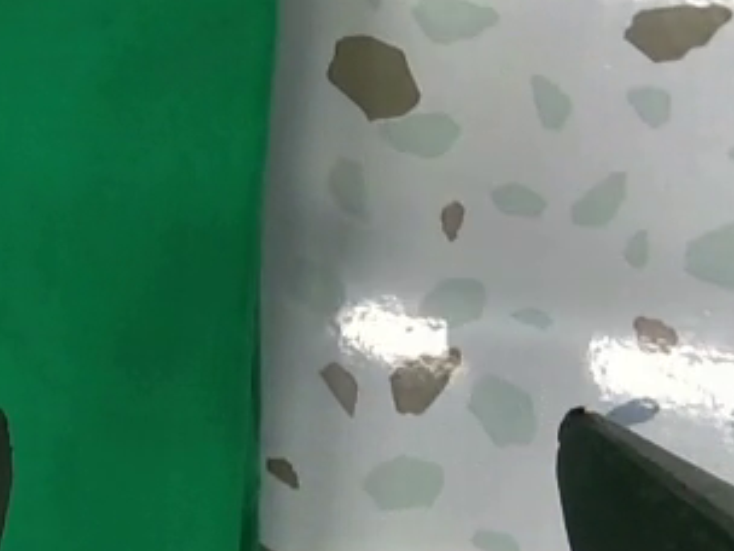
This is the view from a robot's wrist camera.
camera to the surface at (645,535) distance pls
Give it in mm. 114
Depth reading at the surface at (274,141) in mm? 216
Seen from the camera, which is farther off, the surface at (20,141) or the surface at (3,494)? surface at (20,141)
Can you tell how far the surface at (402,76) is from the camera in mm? 209
